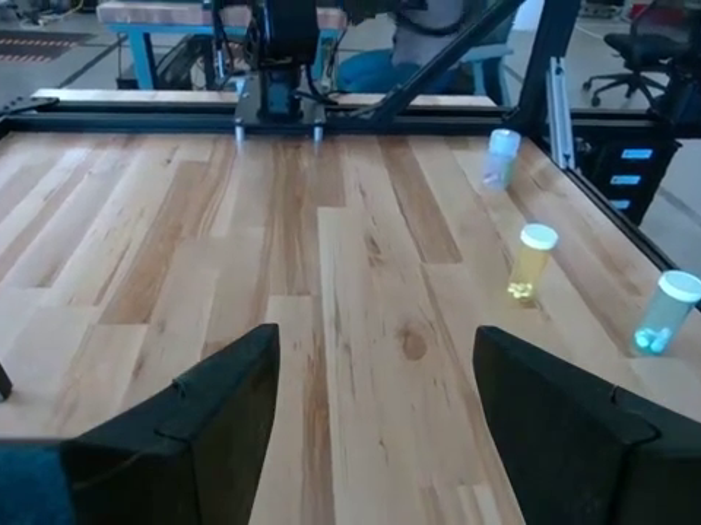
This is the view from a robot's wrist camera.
Which direction and how far sideways to align the fingertips with the yellow bottle near 539,238?
Right: 14.0 centimeters

Right or left: which way to slide the gripper toward the pale bluish bottle near 679,292?
Right

